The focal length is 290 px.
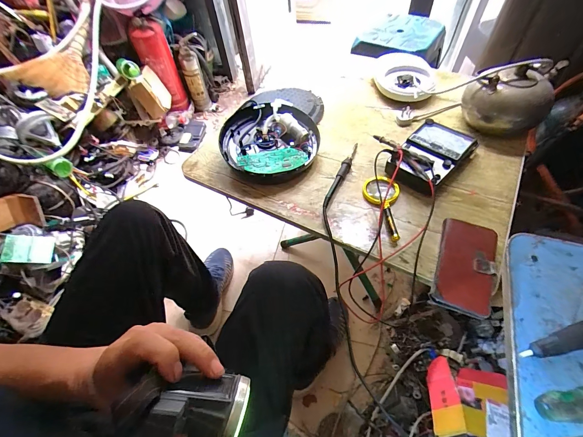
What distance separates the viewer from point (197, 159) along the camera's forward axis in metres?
0.697

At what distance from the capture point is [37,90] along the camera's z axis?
43.52 inches

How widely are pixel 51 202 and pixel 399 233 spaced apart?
123.5cm

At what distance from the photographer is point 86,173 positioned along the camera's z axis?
1.228m

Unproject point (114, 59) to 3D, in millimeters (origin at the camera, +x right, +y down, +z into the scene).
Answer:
(-799, -718, 1324)

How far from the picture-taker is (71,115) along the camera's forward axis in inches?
43.25

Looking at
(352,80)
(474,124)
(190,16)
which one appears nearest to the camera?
(474,124)

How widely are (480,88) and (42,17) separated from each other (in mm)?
1565

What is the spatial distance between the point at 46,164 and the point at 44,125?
0.486 ft

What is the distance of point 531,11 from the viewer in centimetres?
69.7

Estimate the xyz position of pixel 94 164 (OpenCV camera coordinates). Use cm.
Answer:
(-84.3, -23.1, 125.9)

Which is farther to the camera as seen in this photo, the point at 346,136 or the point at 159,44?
the point at 159,44

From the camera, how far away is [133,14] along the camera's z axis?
124.1cm

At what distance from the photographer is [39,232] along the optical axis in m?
1.040

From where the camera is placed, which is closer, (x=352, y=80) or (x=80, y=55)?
(x=352, y=80)

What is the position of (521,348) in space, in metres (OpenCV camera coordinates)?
(0.325, 0.184, 0.414)

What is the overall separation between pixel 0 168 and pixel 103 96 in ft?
1.487

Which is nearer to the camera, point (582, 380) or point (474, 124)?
point (582, 380)

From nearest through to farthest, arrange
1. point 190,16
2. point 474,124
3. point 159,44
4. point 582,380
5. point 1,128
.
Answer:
point 582,380 → point 474,124 → point 1,128 → point 159,44 → point 190,16

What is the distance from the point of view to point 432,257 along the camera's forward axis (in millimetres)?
496

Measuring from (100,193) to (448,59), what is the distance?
156.8 centimetres

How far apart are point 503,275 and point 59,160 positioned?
1.384 metres

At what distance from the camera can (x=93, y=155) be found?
1.256 metres
